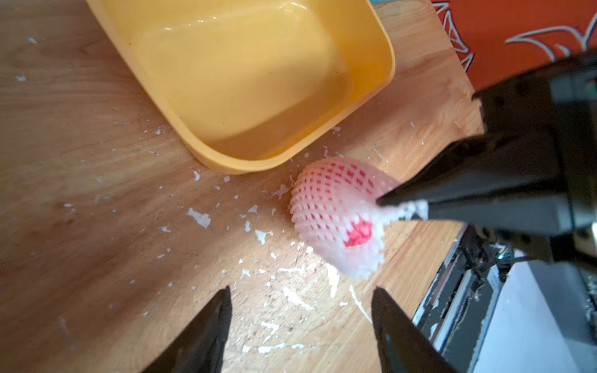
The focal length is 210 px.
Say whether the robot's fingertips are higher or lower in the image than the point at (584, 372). Higher
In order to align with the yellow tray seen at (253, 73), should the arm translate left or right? Left
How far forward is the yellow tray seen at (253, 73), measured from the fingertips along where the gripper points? About 17.9 centimetres
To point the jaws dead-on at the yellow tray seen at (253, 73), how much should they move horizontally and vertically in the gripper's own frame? Left by 5.0 centimetres / up by 8.3 centimetres
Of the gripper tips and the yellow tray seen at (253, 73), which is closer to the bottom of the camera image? The gripper tips
